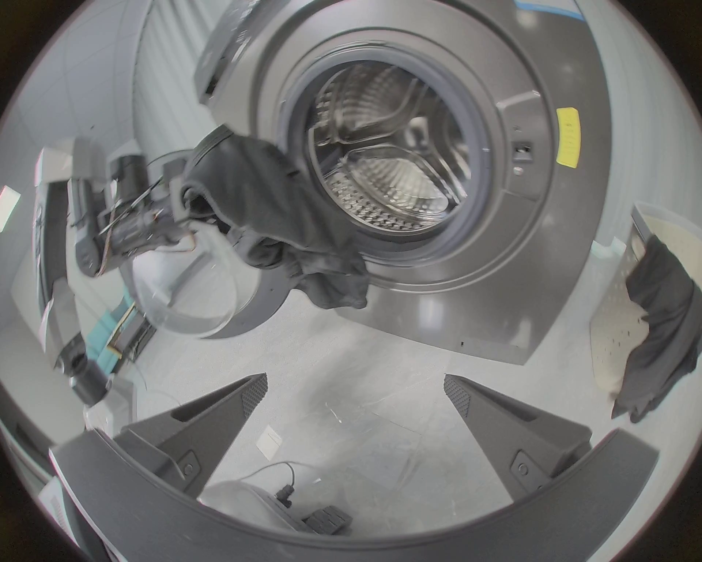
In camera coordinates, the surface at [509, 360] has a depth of 35.2 cm.
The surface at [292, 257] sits 23.3 cm from the camera.
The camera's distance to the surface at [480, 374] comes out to 39.1 cm.
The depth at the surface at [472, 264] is 25.1 cm.
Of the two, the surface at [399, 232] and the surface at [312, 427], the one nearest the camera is the surface at [399, 232].
